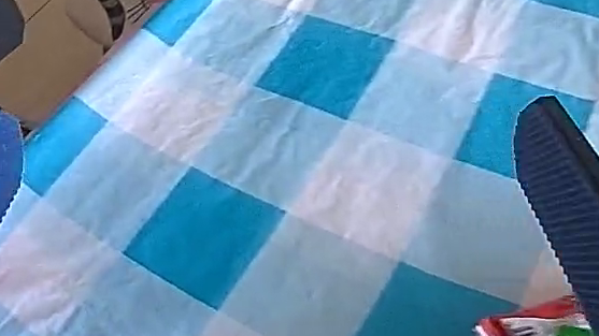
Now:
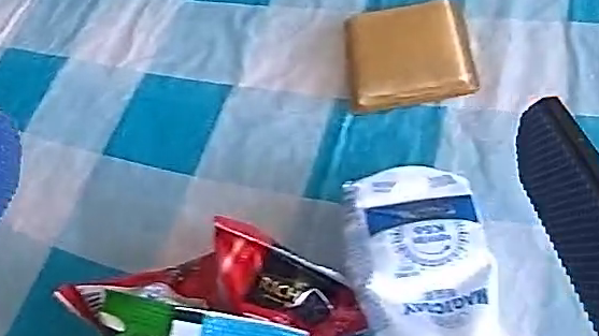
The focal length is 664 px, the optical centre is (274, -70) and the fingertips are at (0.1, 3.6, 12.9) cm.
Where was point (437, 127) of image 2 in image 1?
out of view
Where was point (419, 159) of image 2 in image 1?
out of view
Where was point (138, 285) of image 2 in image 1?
[558, 315]
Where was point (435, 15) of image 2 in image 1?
out of view
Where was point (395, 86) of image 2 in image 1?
out of view
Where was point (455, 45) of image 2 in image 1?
out of view
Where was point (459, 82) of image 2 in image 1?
out of view
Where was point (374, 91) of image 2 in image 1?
out of view
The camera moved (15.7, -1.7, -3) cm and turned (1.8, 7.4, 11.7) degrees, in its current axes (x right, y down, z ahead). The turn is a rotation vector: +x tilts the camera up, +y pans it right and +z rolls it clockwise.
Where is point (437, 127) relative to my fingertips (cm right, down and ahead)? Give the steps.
Match in image 1: out of view, so can't triangulate
Depth by eye ≈ 29.0 cm
Right of the camera ≈ 7.5 cm
Down from the camera ≈ 9.1 cm
From the fingertips = (right, down, depth) − fingertips = (7.5, 9.1, 29.0) − (0.1, 3.6, 12.9) = (7.4, 5.5, 16.1) cm
Would the fingertips close on that exact spot? no
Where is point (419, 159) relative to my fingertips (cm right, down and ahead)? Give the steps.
Match in image 1: out of view, so can't triangulate
Depth by eye ≈ 27.9 cm
Right of the camera ≈ 6.5 cm
Down from the camera ≈ 10.3 cm
From the fingertips = (right, down, depth) − fingertips = (6.5, 10.3, 27.9) − (0.1, 3.6, 12.9) = (6.4, 6.7, 15.0) cm
Would the fingertips close on that exact spot? no
